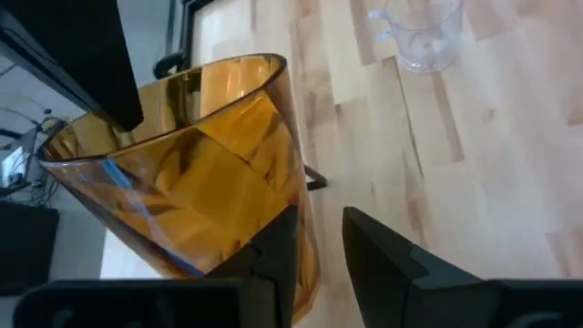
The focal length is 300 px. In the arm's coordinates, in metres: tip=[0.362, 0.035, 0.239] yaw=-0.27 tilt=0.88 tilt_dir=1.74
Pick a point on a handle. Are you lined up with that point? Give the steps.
Handle: pixel (375, 14)
Spot straight below the gripper: (412, 269)
Offset right in the picture ≈ 0.011 m, ignoring height (the point only appears left of the landing spot because of the viewpoint)
Offset up in the picture ≈ 0.321 m
Picture right, in the arm's axes = (cos(yaw), sin(yaw)) = (cos(-0.27), sin(-0.27)) = (0.964, -0.267)
Picture up, in the arm's axes = (-sin(yaw), cos(yaw)) = (0.267, 0.964)
Move = offset right × picture right + offset up × picture up = 0.011 × (0.964, -0.267) + 0.321 × (0.267, 0.964) = (0.096, 0.307) m
Goal = tip + move = (0.362, 0.035) + (0.096, 0.307) = (0.458, 0.342) m
Length of the move = √(0.096² + 0.307²) = 0.322 m
Lined up (within 0.02 m)? 0.322 ≥ 0.02, so no
